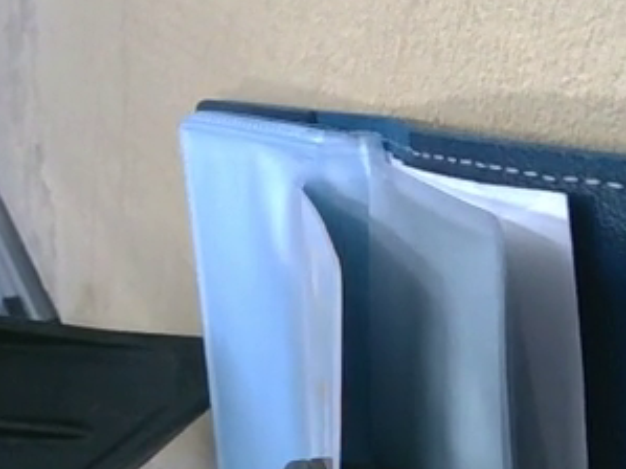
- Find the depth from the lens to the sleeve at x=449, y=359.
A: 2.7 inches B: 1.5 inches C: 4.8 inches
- C
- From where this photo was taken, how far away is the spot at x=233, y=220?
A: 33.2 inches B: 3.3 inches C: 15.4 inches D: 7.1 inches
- D
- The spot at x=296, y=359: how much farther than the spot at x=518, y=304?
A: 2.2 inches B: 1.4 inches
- A
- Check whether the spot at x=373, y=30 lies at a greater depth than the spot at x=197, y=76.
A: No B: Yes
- A
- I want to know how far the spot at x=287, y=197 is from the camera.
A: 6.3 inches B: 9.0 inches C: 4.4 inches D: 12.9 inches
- A
